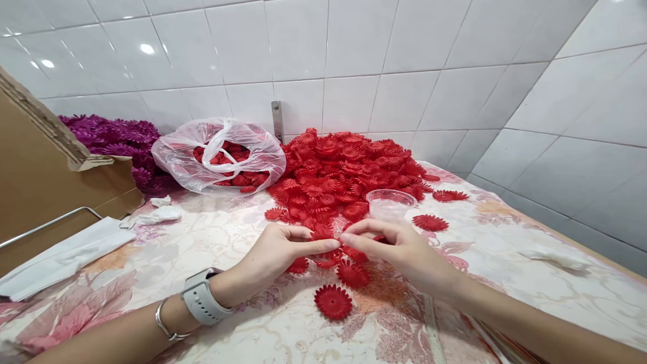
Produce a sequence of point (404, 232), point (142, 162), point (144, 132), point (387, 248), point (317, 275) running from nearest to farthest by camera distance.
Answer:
point (387, 248)
point (404, 232)
point (317, 275)
point (142, 162)
point (144, 132)

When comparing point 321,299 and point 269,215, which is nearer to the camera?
point 321,299

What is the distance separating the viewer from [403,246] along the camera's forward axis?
183mm

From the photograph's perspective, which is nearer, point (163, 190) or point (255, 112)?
point (163, 190)

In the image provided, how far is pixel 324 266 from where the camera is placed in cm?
23.8

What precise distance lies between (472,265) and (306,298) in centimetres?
22.5

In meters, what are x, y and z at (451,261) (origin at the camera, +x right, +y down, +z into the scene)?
(0.166, 0.143, 0.271)

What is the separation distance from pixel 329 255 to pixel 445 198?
344 mm

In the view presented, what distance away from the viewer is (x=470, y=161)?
0.730m

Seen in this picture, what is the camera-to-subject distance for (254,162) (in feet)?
1.152

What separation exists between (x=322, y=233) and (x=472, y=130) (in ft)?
2.309

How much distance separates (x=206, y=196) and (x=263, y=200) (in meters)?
0.154

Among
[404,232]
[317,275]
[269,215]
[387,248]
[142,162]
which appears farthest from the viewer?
[142,162]

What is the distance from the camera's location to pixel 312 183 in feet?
1.209

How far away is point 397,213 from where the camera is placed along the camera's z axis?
30.0 centimetres

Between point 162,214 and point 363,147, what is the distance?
47.1 centimetres

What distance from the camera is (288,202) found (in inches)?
13.93

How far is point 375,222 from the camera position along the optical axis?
221 mm

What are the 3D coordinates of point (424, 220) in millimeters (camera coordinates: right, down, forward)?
(165, 88, 336)

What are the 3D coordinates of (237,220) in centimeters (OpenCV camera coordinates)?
(-16.7, 9.9, 31.0)

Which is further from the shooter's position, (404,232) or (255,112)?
(255,112)

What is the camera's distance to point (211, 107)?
50.7 cm

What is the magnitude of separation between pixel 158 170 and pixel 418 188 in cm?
64.0
